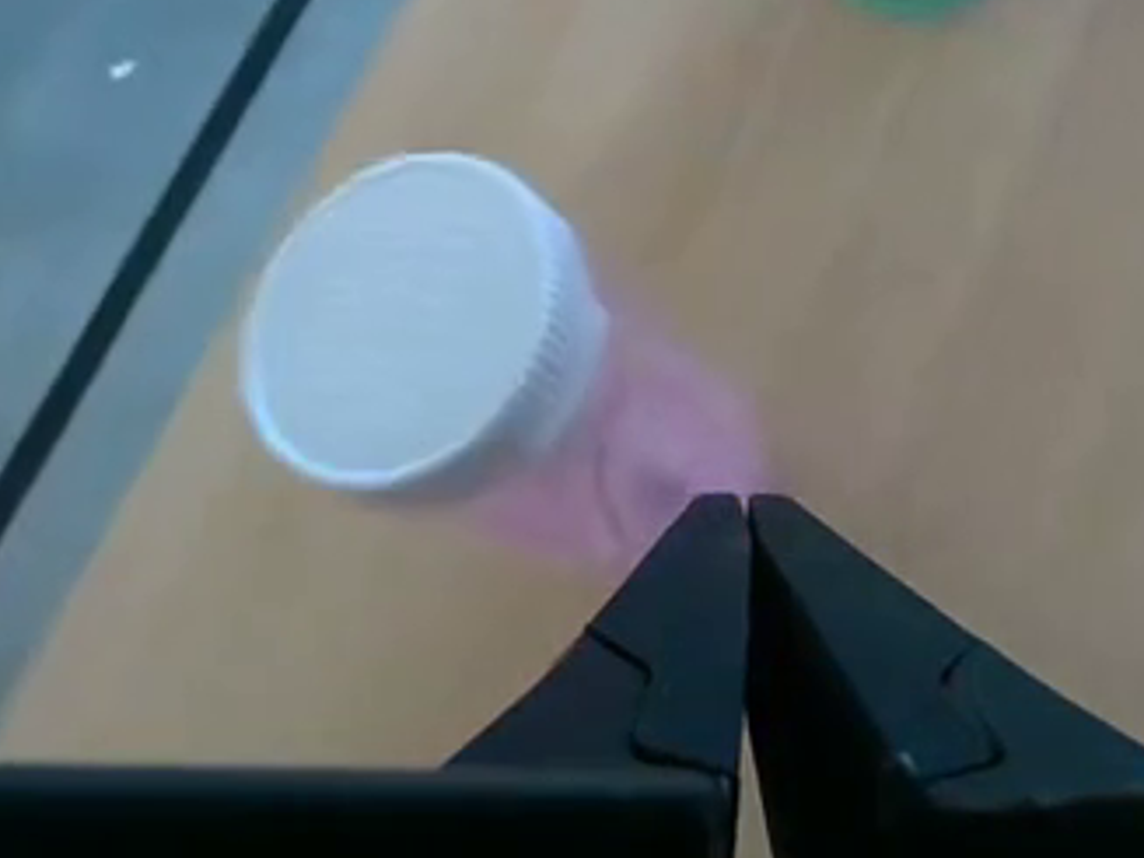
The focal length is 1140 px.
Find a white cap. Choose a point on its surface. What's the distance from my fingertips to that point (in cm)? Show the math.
Where the fingertips would meet: at (744, 552), depth ≈ 11.0 cm
White cap: at (425, 337), depth ≈ 8.6 cm
Ahead = object depth - fingertip depth = 8.6 - 11.0 = -2.4 cm
Right of the fingertips ≈ -2.6 cm
Down from the fingertips ≈ -2.0 cm
Total distance = √(ahead² + right² + down²) = √((-2.4)² + (-2.6)² + (-2.0)²) = 4.1 cm
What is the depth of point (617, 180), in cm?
15.5
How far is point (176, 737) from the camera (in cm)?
14.8
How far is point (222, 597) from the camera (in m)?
0.15
